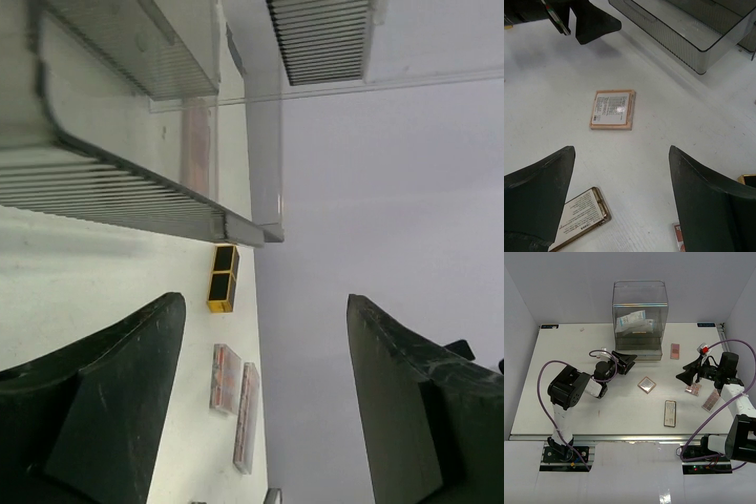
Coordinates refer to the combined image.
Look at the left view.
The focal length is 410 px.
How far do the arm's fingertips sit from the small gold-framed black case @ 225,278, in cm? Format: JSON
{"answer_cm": 29.0}

